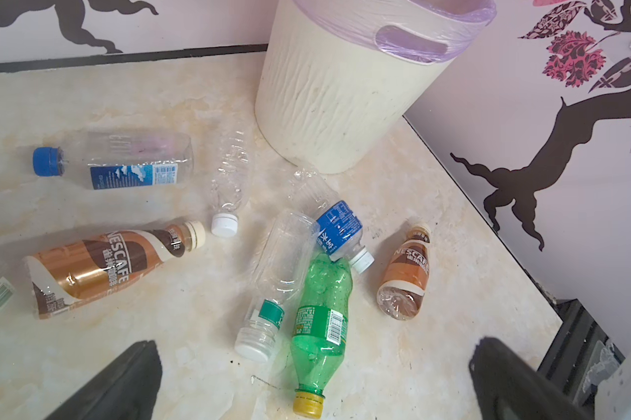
Setting something down next to the green bottle at (321, 315) but not between the long brown-labelled bottle at (109, 270) and the green bottle at (321, 315), which side of the green bottle at (321, 315) should it go, left or right?
=> right
If I pad the canvas so the blue-capped bottle at (120, 166) ends up centred, which side needs the extra padding, right or left?
=> left
To push the blue-capped bottle at (120, 166) closer to the blue-labelled bottle at (340, 233), which way in the camera image should the gripper shove it, left or right?
=> right
Should someone behind the camera, looking the same way, grab the long brown-labelled bottle at (109, 270) with their left or right hand to avoid reaching across their body?
=> left
